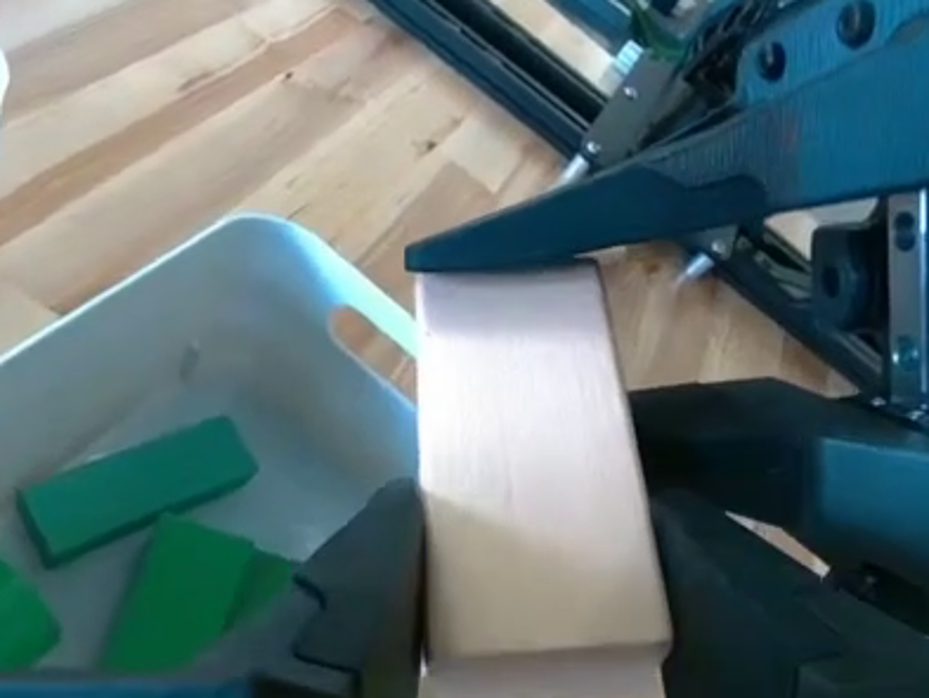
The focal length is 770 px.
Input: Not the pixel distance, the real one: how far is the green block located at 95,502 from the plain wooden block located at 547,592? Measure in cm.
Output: 19.9 centimeters
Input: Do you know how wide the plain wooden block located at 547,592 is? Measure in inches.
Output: 1.1 inches
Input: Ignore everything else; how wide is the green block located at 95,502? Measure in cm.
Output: 2.5 centimeters
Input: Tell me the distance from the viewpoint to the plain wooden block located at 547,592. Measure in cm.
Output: 9.0 centimeters
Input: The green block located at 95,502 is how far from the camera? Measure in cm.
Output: 24.2 centimeters
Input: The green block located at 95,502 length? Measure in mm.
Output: 73 millimeters
